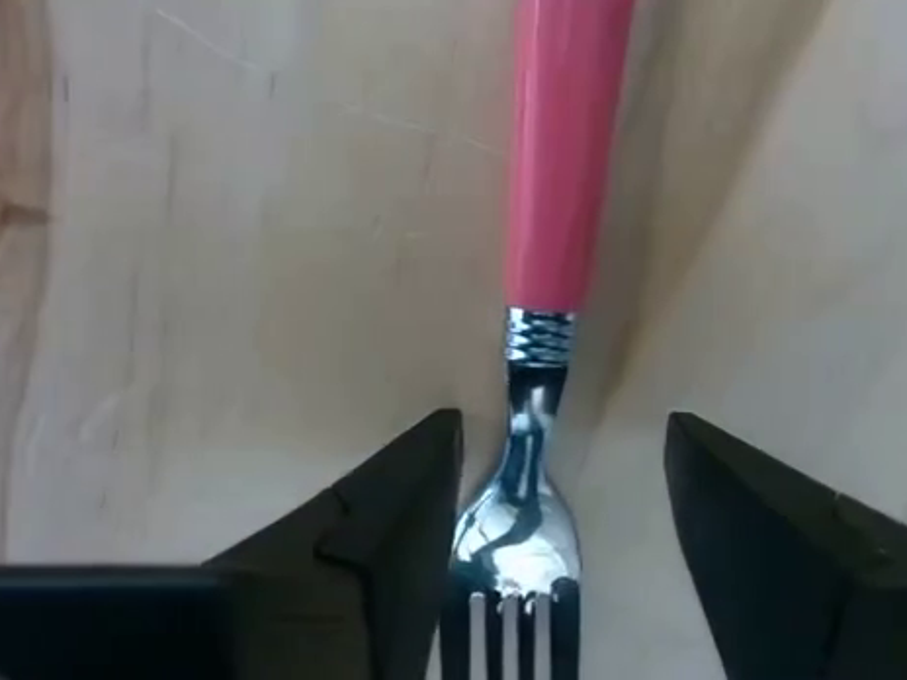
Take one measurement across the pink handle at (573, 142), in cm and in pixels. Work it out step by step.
True size ≈ 1.3 cm
Opposite edges: (515, 139), (610, 145)
Size in the image = √((610 − 515)² + (145 − 139)²) = 95 px
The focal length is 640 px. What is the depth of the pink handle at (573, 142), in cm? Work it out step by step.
Depth = focal length × true size ÷ size in the image = 640 × 1.3 ÷ 95 = 8.8 cm
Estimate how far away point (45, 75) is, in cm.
8.0
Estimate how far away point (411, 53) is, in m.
0.09
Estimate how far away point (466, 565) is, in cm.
10.7
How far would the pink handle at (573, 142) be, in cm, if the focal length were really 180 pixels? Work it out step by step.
Depth = focal length × true size ÷ size in the image = 180 × 1.3 ÷ 95 = 2.5 cm
